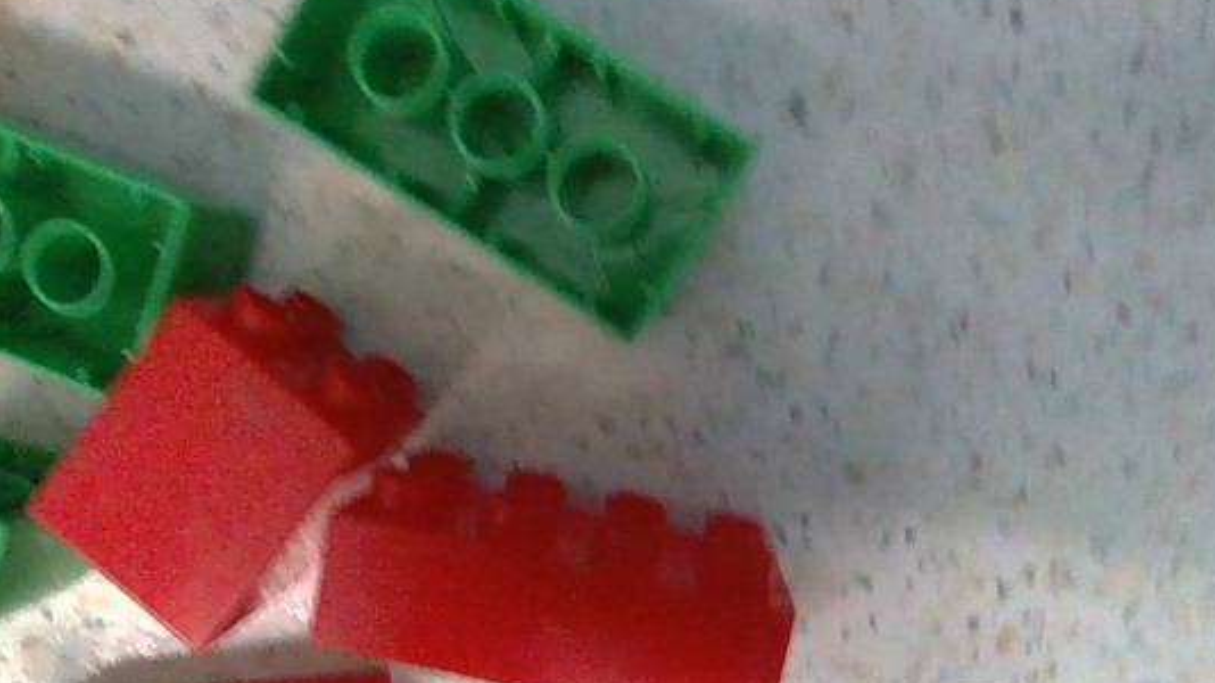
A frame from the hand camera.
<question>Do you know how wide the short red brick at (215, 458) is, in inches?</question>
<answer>1.2</answer>
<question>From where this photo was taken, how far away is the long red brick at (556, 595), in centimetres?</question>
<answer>11.8</answer>
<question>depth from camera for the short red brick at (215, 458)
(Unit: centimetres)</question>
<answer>11.9</answer>
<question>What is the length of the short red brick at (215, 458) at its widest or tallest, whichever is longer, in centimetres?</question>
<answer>4.9</answer>
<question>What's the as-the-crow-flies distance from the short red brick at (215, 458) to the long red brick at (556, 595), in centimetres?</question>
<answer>4.9</answer>
